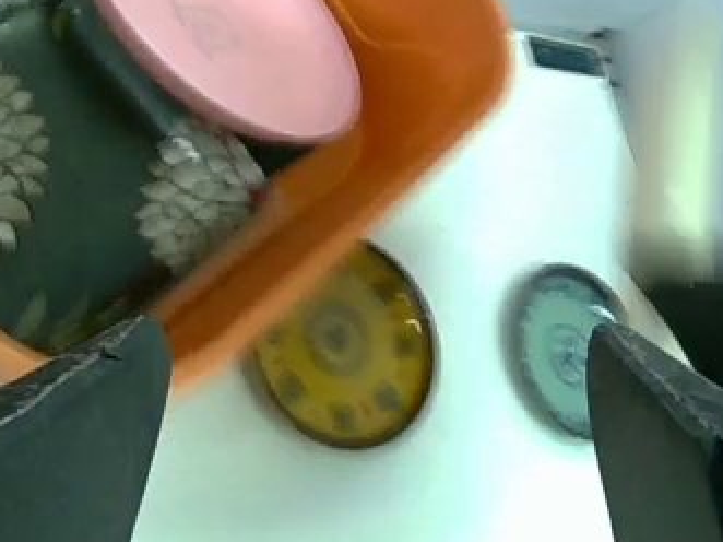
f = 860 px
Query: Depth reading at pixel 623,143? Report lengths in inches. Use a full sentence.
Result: From where the picture was taken, pixel 623,143 is about 34.3 inches away.
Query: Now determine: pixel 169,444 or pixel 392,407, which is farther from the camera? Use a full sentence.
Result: Of pixel 169,444 and pixel 392,407, the more distant from the viewpoint is pixel 392,407.
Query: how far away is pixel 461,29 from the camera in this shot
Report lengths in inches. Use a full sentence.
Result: The estimated depth of pixel 461,29 from the camera is 21.3 inches.
